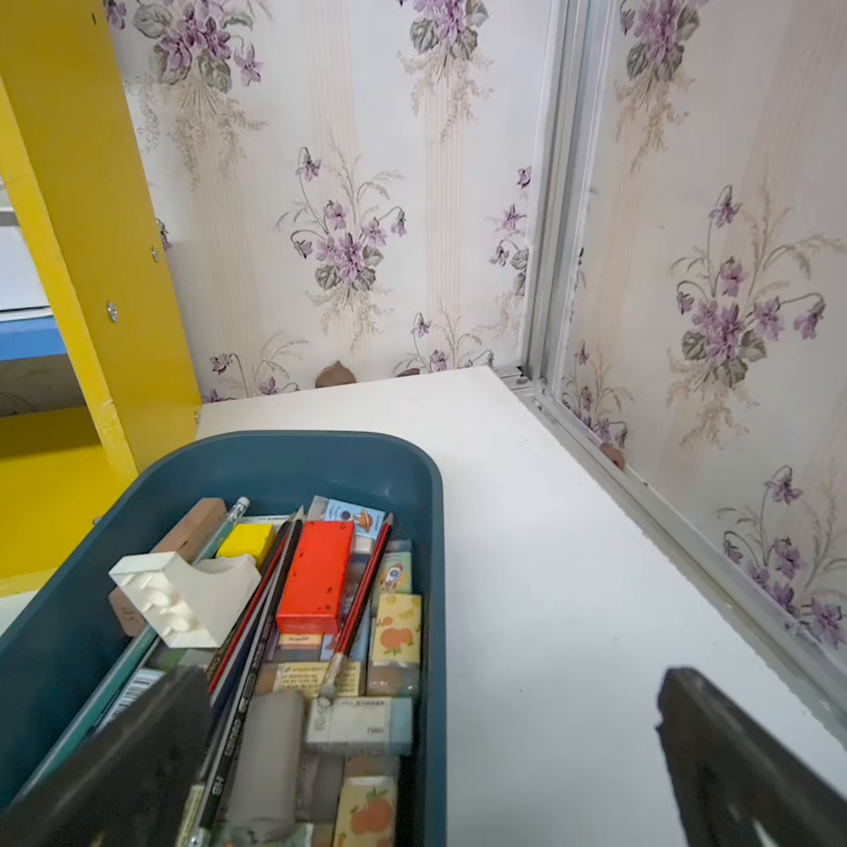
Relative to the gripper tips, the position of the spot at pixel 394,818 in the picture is lower.
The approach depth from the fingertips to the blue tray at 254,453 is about 19 centimetres.
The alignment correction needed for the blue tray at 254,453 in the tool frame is 10 centimetres to the left and 6 centimetres down.
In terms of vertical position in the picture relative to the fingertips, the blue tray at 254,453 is further up.
